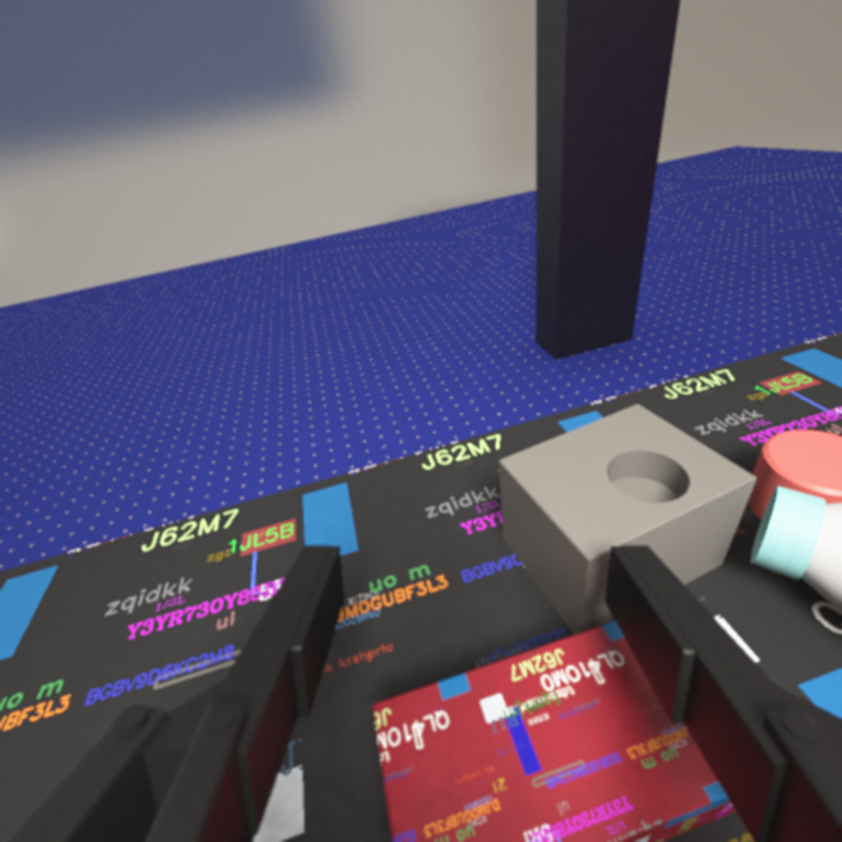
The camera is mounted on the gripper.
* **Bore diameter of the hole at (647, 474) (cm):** 2.7 centimeters
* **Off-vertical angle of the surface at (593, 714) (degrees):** 90°
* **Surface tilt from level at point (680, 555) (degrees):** 90°
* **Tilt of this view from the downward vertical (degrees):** 54°
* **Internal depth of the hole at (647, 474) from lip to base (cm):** 1.4 centimeters
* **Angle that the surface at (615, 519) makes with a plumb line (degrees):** 90°
